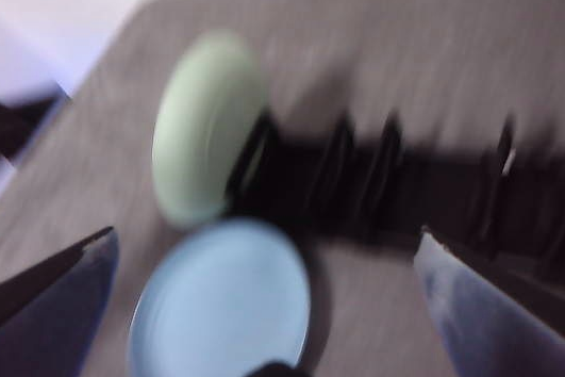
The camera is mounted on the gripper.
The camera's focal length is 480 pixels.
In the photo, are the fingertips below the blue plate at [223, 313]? No
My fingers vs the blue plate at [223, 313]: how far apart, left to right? Left by 4.5 centimetres
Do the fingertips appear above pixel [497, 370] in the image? Yes
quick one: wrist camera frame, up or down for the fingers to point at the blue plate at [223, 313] Down
